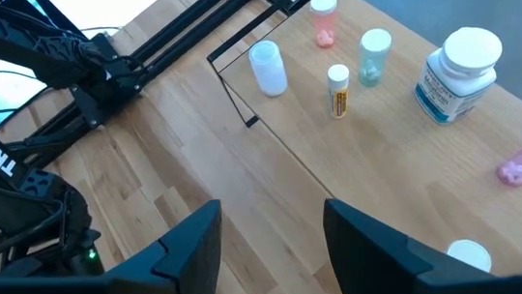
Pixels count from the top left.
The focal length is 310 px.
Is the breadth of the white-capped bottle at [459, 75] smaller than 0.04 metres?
no

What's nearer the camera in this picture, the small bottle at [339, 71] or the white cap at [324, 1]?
the small bottle

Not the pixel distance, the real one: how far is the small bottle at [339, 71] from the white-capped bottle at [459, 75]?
0.09 metres

